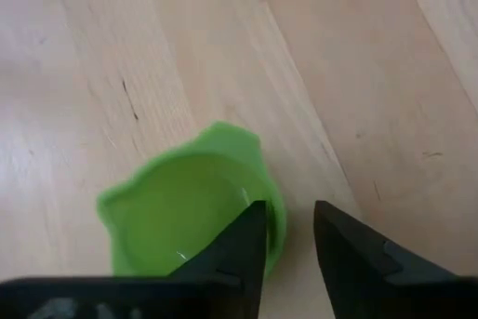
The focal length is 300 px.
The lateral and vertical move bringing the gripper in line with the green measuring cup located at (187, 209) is 39 mm to the left and 4 mm up.
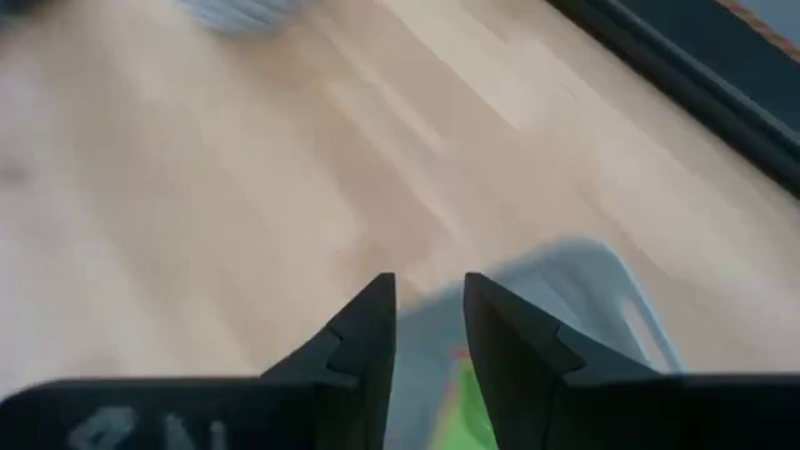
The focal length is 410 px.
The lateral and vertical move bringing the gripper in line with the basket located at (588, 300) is 118 mm to the right and 91 mm down.
